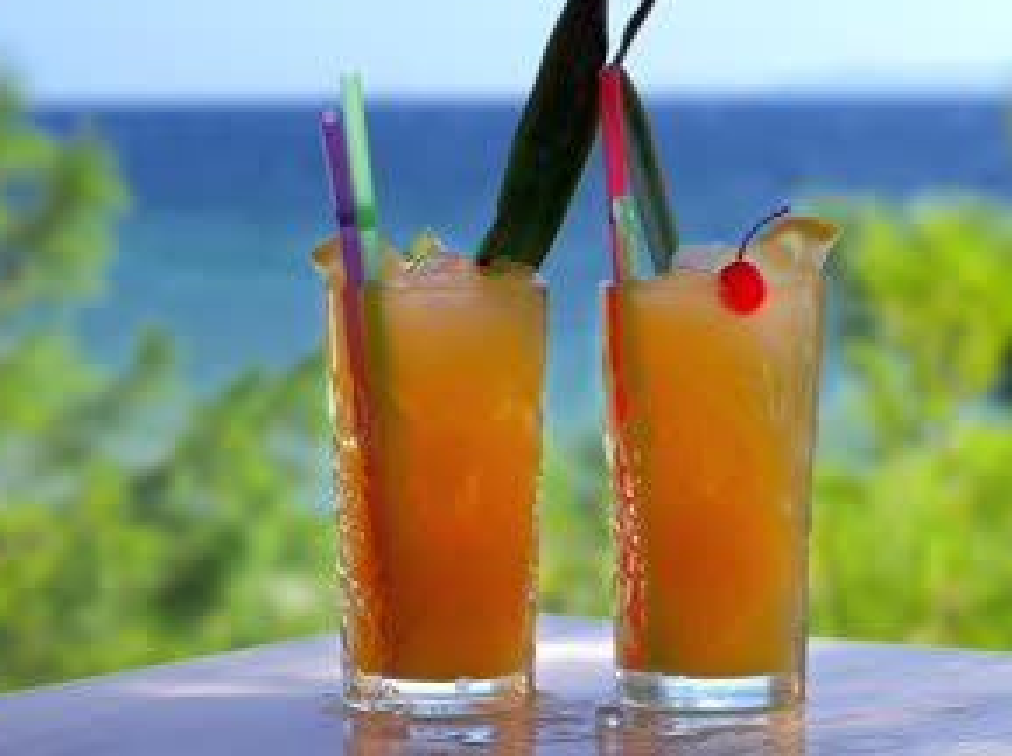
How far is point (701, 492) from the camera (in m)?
1.240
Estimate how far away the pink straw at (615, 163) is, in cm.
123.0
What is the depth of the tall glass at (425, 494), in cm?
124.3
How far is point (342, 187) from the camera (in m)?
1.234
